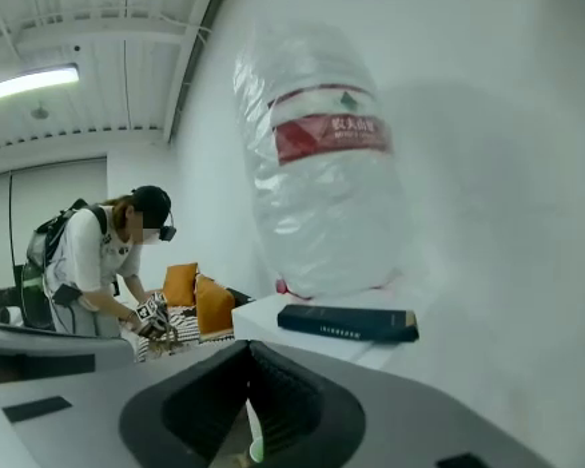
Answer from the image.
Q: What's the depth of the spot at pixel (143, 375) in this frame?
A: 5.1 centimetres
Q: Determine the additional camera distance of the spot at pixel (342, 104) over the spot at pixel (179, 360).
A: 17.7 centimetres
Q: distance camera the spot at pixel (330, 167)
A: 24.8 centimetres
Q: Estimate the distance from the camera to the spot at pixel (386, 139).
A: 27.8 centimetres
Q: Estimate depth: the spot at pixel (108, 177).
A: 208.4 centimetres
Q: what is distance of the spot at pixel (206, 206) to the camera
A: 155.9 centimetres
